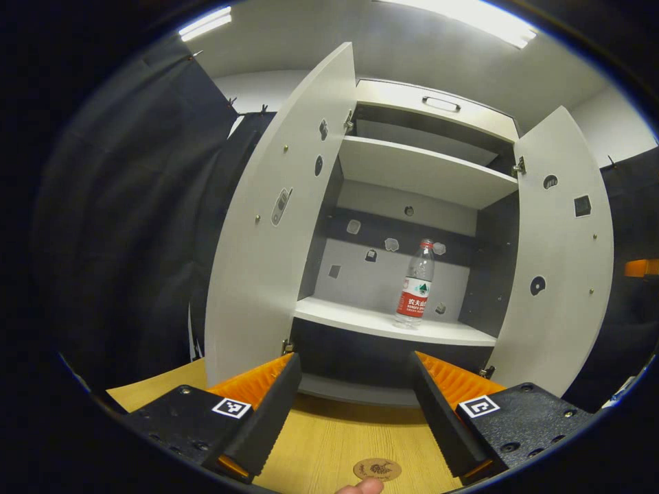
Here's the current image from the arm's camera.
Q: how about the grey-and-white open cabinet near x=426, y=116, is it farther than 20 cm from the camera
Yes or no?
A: yes
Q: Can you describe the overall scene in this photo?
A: A wide fisheye view shows a white and grey cabinet with its doors open, standing on a wood-look surface with dark fabric hanging around it. A clear plastic bottle with a red cap stands on a shelf inside. Two black and orange gripper fingers with square printed markers reach in from the bottom, and a fingertip shows at the bottom edge.
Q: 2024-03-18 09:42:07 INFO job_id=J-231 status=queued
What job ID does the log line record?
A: The log line records the job ID J-231.
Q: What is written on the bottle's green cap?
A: The bottle's cap is red, not green, and no writing can be made out on it.
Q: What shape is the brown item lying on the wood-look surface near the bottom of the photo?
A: Round and flat
